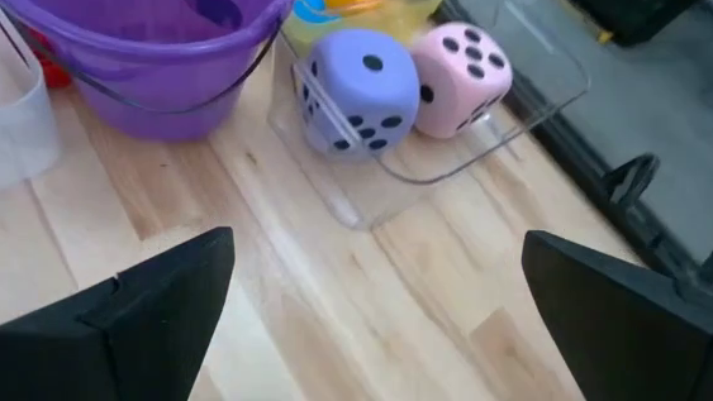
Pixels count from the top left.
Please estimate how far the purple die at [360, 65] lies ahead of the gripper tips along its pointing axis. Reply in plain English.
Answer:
The along-axis distance from the fingertips to the purple die at [360, 65] works out to 0.227 m.
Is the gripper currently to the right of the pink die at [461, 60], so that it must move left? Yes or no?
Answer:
No.
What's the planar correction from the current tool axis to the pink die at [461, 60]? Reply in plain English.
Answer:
To center the pink die at [461, 60] on the tool axis, the gripper moves 0.092 m right and 0.024 m up.
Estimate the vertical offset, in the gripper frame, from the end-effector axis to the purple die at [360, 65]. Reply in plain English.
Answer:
For the arm to point straight at the purple die at [360, 65], its up/down shift in the gripper's own frame is 0.024 m up.
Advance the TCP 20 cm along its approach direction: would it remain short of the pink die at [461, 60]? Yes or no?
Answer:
Yes.
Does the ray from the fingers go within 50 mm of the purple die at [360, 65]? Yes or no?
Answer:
Yes.
